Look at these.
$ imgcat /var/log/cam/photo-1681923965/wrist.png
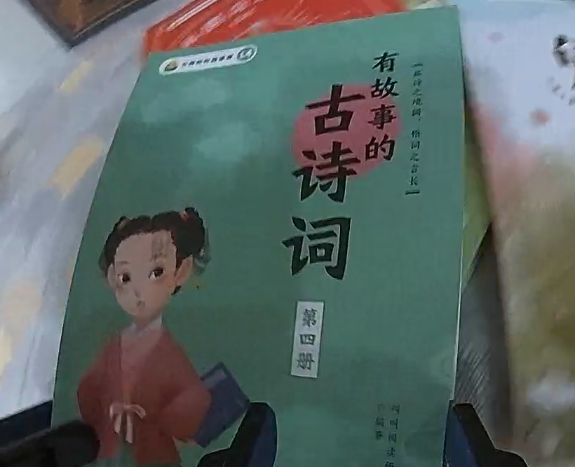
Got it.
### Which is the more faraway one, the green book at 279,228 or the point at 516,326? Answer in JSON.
{"answer": "green book at 279,228"}

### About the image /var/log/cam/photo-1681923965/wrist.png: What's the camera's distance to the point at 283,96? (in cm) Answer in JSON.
{"answer_cm": 17.9}

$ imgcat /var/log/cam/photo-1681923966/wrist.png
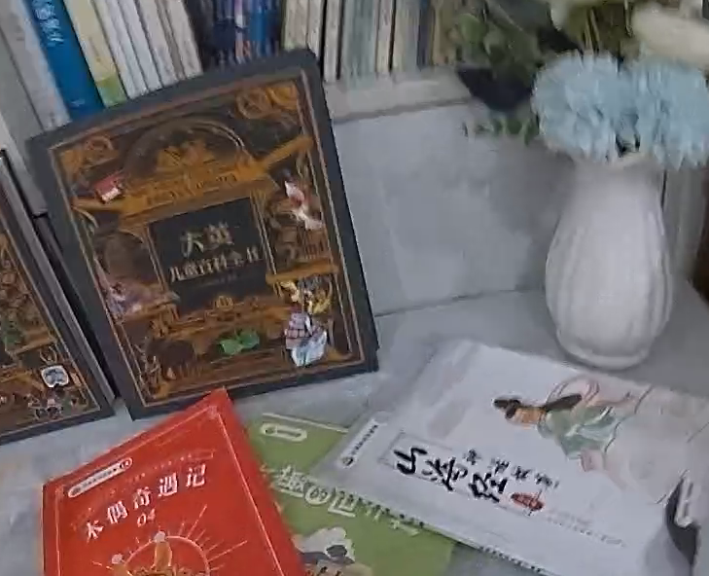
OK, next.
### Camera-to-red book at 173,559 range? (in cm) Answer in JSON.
{"answer_cm": 30.7}

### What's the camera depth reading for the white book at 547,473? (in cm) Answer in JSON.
{"answer_cm": 31.9}

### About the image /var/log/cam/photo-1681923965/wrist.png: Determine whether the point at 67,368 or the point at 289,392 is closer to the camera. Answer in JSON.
{"answer": "point at 289,392"}

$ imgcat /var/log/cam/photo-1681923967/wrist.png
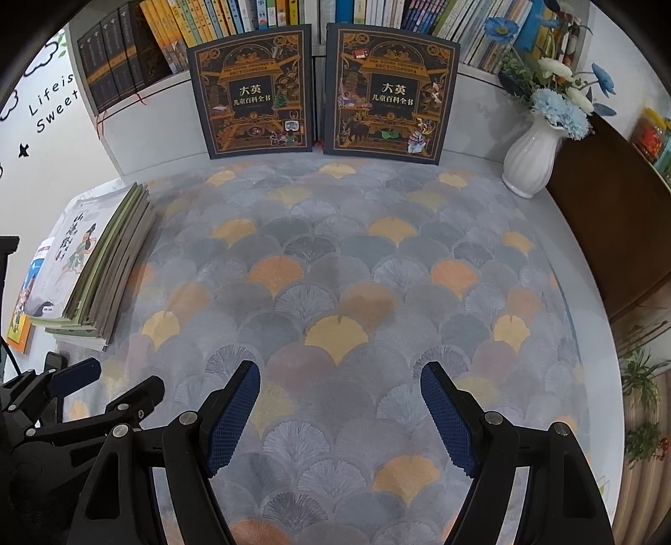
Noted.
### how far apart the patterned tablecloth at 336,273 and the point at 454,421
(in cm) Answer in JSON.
{"answer_cm": 20.6}

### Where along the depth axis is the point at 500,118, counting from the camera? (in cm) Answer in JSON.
{"answer_cm": 32.8}

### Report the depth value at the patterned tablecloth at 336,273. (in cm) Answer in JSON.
{"answer_cm": 26.7}

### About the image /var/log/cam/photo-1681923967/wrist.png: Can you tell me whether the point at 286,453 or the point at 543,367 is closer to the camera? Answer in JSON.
{"answer": "point at 286,453"}

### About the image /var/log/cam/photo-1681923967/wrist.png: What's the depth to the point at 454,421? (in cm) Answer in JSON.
{"answer_cm": 7.7}

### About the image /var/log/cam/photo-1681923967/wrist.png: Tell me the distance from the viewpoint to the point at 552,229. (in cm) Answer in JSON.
{"answer_cm": 32.5}

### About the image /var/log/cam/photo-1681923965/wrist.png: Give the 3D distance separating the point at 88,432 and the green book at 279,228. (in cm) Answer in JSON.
{"answer_cm": 10.4}

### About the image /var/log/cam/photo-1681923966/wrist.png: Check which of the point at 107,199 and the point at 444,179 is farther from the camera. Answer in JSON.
{"answer": "point at 444,179"}

